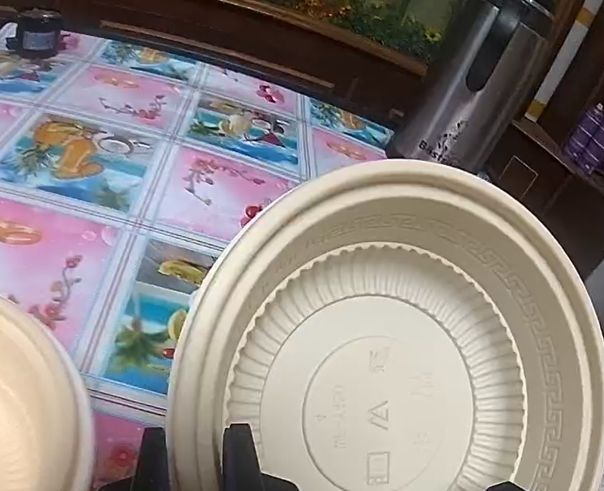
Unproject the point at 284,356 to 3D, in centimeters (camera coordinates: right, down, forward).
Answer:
(-0.5, 3.5, 15.2)

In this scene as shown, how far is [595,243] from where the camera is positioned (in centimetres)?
150.7

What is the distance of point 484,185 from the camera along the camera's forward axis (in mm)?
150

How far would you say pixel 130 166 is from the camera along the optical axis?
1.340 ft

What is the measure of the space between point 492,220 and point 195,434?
0.112m

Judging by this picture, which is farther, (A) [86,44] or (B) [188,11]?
(B) [188,11]

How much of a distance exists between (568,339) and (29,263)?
11.95 inches

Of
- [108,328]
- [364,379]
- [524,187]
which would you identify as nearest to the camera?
[364,379]

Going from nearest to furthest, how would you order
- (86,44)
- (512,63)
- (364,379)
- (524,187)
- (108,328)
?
1. (364,379)
2. (108,328)
3. (512,63)
4. (86,44)
5. (524,187)

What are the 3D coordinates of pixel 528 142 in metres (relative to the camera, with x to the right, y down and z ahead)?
(0.727, -0.337, 1.423)

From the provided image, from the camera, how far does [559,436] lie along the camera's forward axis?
146mm

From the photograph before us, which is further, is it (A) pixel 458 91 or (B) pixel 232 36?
(B) pixel 232 36

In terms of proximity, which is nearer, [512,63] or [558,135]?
[512,63]

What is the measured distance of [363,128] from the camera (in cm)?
68.9

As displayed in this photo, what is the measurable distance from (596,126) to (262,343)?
1588mm

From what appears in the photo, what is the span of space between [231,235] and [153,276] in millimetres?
85

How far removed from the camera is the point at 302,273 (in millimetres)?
154

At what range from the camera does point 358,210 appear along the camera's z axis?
0.144 metres

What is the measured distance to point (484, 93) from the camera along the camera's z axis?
0.542 meters

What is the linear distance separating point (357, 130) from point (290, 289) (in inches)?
21.78

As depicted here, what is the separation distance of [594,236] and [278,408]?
169.5 centimetres

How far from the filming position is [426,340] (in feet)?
0.564

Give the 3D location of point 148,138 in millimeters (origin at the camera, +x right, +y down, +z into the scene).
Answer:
(-145, -108, 456)
